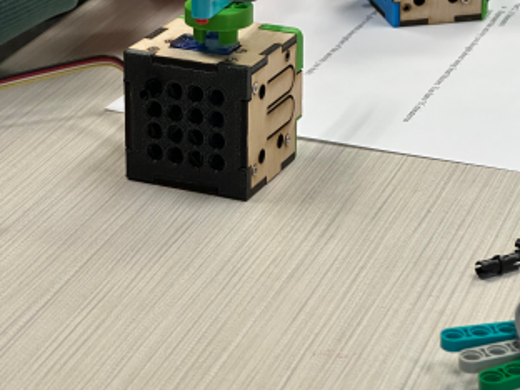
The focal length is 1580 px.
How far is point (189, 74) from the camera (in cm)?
56.7
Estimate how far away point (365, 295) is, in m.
0.53
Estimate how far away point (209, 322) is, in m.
0.52
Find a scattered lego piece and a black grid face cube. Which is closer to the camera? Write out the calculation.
Scattered lego piece: pixel (485, 334), depth ≈ 50.6 cm
Black grid face cube: pixel (212, 112), depth ≈ 56.9 cm
Depths: 50.6 < 56.9
Closer to the camera: scattered lego piece
